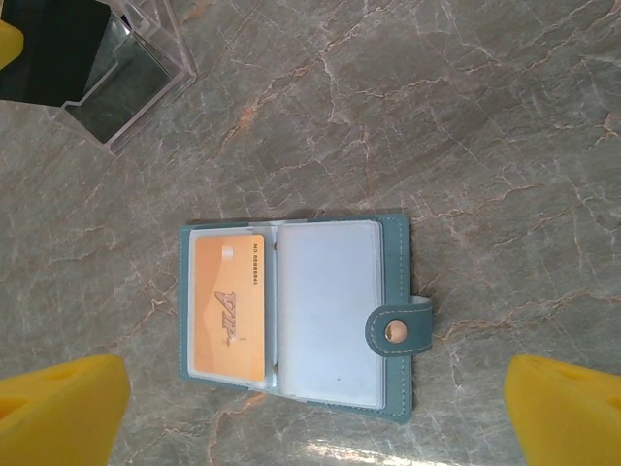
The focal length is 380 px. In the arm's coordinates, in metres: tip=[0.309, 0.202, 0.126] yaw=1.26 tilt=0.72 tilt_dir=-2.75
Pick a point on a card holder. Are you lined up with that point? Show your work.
Card holder: at (393, 252)
Going straight down, the gripper lands at: (404, 326)
Error right in the image ≈ -0.013 m
Error up in the image ≈ 0.031 m
Image right, in the arm's axes = (cos(yaw), sin(yaw)) = (cos(1.26), sin(1.26)) = (0.306, 0.952)
Image up, in the arm's axes = (-sin(yaw), cos(yaw)) = (-0.952, 0.306)
Move = error right × image right + error up × image up = -0.013 × (0.306, 0.952) + 0.031 × (-0.952, 0.306) = (-0.033, -0.003) m
New position = tip + move = (0.309, 0.202) + (-0.033, -0.003) = (0.276, 0.199) m
Distance to move = √((-0.033)² + (-0.003)²) = 0.033 m
Lined up (within 0.02 m)? 0.033 ≥ 0.02, so no
